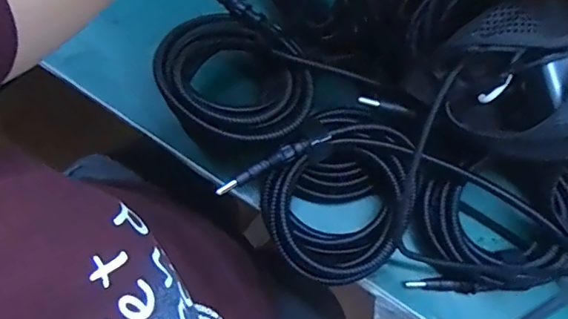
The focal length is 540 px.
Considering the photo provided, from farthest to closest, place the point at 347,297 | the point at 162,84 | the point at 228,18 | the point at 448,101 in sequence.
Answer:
the point at 347,297 → the point at 228,18 → the point at 162,84 → the point at 448,101

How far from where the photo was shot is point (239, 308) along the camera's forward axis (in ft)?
1.466

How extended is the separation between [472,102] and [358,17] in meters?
0.103

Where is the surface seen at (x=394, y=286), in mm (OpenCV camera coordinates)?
(87, 99, 419)

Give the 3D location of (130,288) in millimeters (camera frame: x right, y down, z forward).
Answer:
(-74, 62, 259)

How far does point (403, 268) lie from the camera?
1.378 feet

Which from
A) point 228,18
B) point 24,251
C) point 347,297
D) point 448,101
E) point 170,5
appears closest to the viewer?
point 24,251

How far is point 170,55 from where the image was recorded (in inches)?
15.51

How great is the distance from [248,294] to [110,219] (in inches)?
9.19

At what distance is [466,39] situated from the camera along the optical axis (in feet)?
1.060

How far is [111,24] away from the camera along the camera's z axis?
475 mm

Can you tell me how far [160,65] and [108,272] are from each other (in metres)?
0.183

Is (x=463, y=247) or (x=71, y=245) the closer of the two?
(x=71, y=245)

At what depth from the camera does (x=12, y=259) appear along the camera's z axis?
0.722 feet

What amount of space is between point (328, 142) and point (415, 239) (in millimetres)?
107

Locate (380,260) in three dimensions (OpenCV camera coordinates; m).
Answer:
(0.071, 0.074, 0.393)

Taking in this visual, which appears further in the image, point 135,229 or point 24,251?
point 135,229

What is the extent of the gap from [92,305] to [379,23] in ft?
0.901

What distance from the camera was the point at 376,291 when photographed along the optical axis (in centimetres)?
41.5

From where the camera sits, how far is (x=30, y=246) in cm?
22.9

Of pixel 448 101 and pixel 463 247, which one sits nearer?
pixel 448 101

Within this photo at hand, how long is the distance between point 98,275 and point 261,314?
0.891 feet

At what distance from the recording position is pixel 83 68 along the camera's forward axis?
47.0 cm
